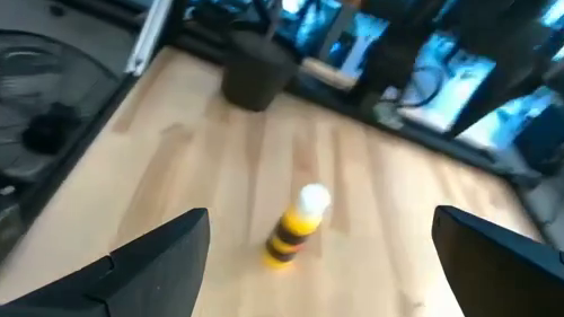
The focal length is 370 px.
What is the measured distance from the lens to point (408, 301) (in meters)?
0.41

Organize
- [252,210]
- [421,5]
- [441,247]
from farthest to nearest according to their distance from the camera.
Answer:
[421,5] > [252,210] > [441,247]

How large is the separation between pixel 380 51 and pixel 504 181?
1.355ft

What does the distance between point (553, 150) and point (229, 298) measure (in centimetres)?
366.3

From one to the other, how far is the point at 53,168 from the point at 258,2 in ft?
1.18

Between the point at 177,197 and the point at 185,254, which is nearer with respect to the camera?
the point at 185,254

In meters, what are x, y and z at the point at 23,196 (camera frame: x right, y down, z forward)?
(-0.225, 0.033, 0.327)

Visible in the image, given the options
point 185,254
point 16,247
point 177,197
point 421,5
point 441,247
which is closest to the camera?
point 185,254

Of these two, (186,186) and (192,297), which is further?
(186,186)

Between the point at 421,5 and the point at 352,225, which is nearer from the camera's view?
the point at 352,225

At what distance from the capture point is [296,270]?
0.39 metres

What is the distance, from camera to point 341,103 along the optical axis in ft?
2.21

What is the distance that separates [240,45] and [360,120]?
28.1 centimetres

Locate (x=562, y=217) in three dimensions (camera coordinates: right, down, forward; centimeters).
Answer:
(215.6, 45.0, 272.1)

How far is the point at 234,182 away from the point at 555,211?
3188 millimetres

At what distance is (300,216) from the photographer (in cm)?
32.8

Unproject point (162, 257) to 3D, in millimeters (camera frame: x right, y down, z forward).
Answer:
(-24, 20, 77)

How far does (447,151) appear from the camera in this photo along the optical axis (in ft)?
2.37

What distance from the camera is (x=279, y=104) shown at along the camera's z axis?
2.031 ft

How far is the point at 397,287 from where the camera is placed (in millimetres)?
424

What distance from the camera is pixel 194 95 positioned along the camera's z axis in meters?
0.54

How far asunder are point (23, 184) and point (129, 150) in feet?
0.35

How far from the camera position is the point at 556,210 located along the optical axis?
2.77 m
